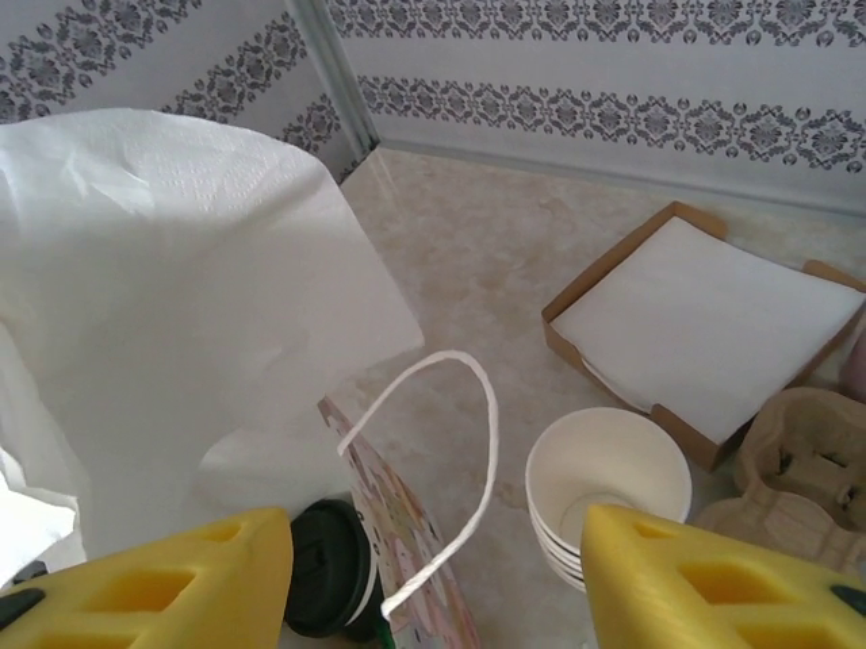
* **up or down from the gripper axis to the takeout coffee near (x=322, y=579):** down
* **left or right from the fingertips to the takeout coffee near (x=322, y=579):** left
